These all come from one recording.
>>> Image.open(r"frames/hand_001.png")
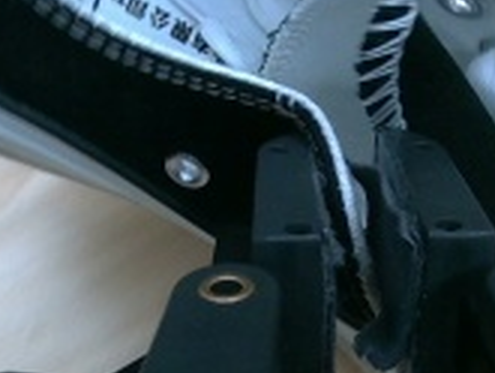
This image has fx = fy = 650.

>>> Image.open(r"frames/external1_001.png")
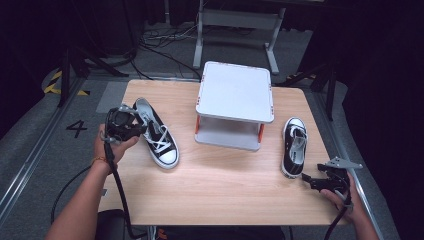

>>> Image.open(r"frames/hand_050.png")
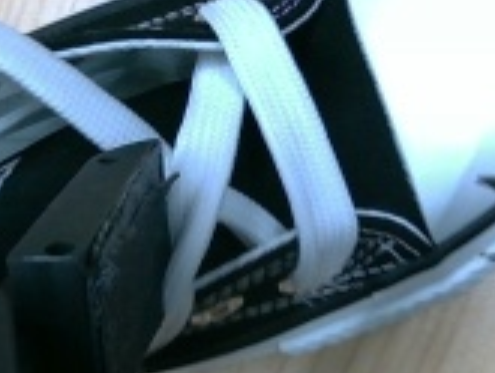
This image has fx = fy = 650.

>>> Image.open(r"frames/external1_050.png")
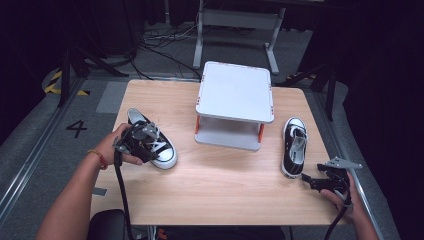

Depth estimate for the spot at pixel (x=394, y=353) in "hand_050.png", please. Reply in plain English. That's 159 millimeters.
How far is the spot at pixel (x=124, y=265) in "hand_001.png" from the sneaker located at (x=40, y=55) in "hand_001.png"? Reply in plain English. approx 118 millimeters
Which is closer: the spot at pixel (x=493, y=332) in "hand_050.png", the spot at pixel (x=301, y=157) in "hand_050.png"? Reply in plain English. The spot at pixel (x=301, y=157) in "hand_050.png" is nearer the lens.
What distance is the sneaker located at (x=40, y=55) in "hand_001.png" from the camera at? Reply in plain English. 103 millimeters or so.
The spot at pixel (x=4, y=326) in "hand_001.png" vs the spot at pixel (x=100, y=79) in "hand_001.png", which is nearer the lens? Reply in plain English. Going with the spot at pixel (x=100, y=79) in "hand_001.png".
